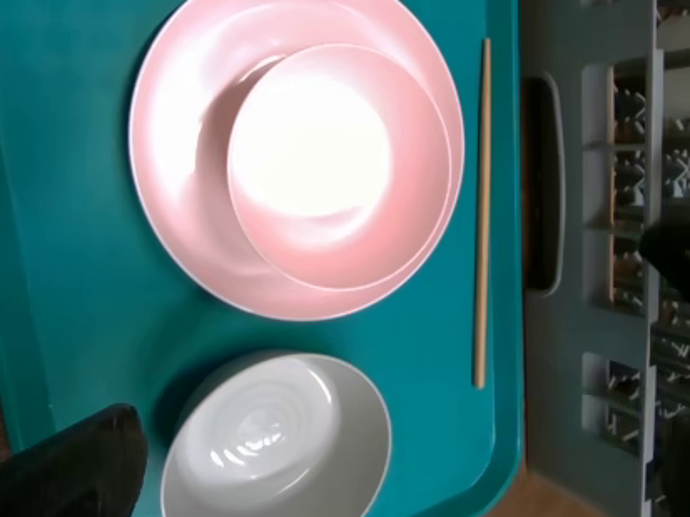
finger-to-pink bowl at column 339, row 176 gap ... 231 mm.
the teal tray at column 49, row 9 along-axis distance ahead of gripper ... 188 mm.
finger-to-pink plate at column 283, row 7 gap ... 250 mm.
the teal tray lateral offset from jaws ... Left: 158 mm.
